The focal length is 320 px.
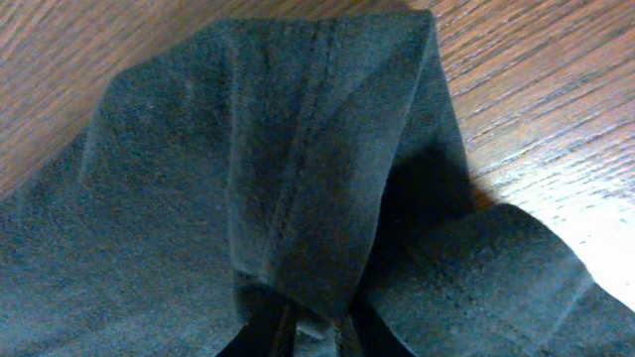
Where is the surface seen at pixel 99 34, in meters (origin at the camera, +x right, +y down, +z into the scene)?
(-0.060, -0.040, 0.089)

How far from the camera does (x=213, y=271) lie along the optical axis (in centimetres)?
9.8

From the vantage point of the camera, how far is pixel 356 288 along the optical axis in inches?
3.17

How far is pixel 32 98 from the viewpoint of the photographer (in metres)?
0.10

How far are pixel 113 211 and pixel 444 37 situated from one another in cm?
10.3

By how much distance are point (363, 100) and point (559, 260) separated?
5.5 centimetres

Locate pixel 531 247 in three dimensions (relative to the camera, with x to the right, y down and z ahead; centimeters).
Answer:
(4.7, 1.5, 6.9)

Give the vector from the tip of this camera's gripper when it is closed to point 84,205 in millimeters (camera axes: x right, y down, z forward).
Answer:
(-68, -26, 1)

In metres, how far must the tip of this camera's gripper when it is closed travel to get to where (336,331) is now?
0.01

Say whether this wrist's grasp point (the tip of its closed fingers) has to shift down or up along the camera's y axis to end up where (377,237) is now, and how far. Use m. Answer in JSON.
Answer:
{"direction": "up", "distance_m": 0.019}

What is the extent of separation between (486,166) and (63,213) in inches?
4.85

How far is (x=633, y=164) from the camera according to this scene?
3.14 inches

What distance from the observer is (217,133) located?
0.284 ft

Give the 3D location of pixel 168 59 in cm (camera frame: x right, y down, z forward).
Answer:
(-3.8, -3.1, 8.4)

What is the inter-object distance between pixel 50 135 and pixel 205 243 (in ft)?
0.20

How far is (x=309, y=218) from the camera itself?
3.26 inches

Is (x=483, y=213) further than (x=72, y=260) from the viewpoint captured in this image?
No

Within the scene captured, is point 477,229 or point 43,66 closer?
point 477,229

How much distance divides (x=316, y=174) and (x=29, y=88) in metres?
0.09

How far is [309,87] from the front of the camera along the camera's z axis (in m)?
0.08

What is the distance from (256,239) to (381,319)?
1.53 inches

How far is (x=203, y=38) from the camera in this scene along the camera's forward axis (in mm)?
81

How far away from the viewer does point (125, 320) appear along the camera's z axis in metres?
0.11

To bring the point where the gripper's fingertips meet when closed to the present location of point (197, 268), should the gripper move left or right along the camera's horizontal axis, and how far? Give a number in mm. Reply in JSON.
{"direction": "left", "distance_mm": 36}
